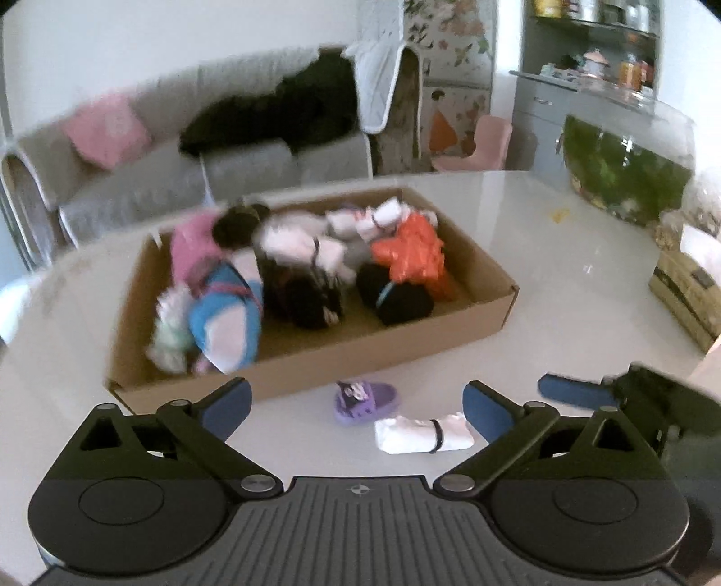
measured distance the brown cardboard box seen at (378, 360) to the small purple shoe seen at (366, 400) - 39 mm
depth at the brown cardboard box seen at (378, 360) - 245 mm
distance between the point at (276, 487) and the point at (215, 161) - 1142 mm
